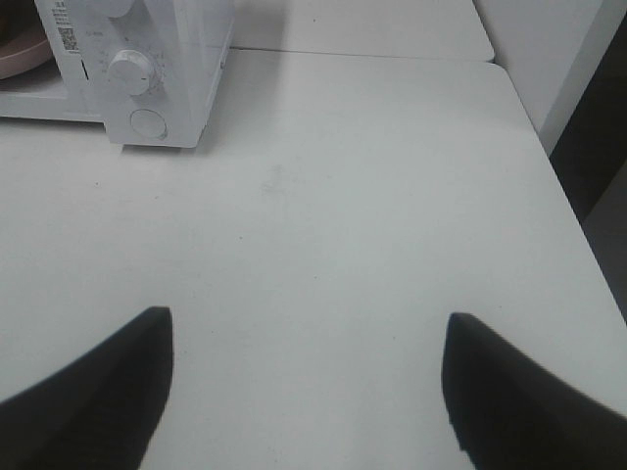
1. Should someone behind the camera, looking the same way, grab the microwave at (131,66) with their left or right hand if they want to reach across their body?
right
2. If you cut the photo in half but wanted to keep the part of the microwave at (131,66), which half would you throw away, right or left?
right
